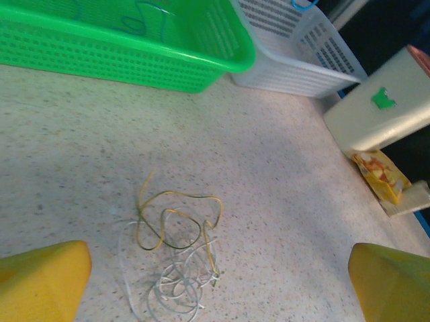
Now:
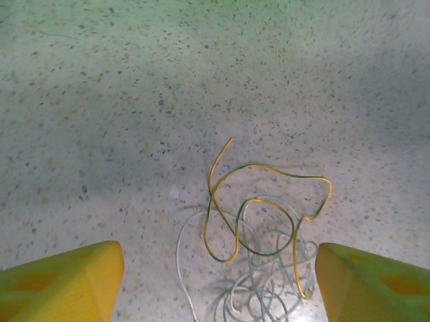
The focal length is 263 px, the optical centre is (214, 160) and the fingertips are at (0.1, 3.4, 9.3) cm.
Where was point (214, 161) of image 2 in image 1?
[141, 189]
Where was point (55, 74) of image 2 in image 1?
[22, 127]
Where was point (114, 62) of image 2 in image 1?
[69, 123]
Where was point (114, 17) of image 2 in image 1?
[70, 98]
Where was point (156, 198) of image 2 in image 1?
[98, 214]
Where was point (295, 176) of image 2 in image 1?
[199, 197]
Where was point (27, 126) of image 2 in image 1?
out of view
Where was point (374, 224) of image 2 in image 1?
[253, 232]
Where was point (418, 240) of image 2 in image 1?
[282, 242]
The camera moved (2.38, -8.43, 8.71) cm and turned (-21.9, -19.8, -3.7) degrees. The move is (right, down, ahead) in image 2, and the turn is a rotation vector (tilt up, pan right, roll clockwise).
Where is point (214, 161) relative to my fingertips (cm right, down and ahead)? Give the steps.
Match in image 1: (141, 189)
Lens distortion: small
Corrected for the turn = (141, 189) rotated by (21.9, 19.8, 3.7) degrees = (236, 84)
Parallax in y = 84 - 161 = -77 px
Pixels from centre = 84 - 160 = -76 px
Depth = (focal length * move down - pixels from centre * move ahead) / parallax = (263 * (-8.43) - (-76) * 8.71) / (-77) = (-2217.09 - (-661.96)) / (-77) = -1555.13 / (-77) = 20.2 cm
Right of the camera = (x - centre x) * depth / focal length = (214 - 214) * 20.2 / 263 = 0.0 cm
Down from the camera = (y - centre y) * depth / focal length = (161 - 160) * 20.2 / 263 = 0.1 cm
Offset = (right, down, depth) - fingertips = (0.0, 0.1, 20.2) - (0.1, 3.4, 9.3) = (-0.1, -3.3, 10.9) cm
If I closed now, would that point be between the fingertips? no
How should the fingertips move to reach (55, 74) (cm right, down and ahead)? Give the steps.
Match in image 1: (22, 127)
Lens distortion: small
Corrected for the turn = (22, 127) rotated by (21.9, 19.8, 3.7) degrees = (128, 20)
Parallax in x = 128 - 55 = 73 px
Pixels from centre = 128 - 214 = -86 px
Depth = (focal length * move right - pixels from centre * move ahead) / parallax = (263 * 2.38 - (-86) * 8.71) / 73 = (625.94 - (-749.06)) / 73 = 1375 / 73 = 18.8 cm
Right of the camera ≈ -11.5 cm
Down from the camera ≈ -6.3 cm
Offset = (right, down, depth) - fingertips = (-11.5, -6.3, 18.8) - (0.1, 3.4, 9.3) = (-11.6, -9.7, 9.5) cm
If I closed now, would that point be between the fingertips? no
